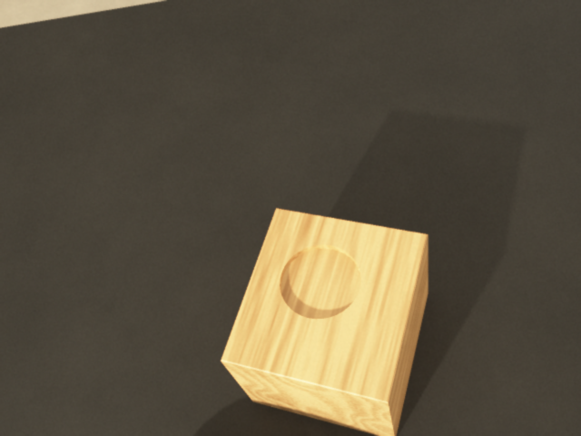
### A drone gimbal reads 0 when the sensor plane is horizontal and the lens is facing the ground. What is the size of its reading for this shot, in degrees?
33

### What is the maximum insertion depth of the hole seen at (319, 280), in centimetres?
0.3

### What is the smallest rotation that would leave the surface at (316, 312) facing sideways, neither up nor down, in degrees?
90

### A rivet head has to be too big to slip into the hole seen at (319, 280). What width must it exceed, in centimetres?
3.5

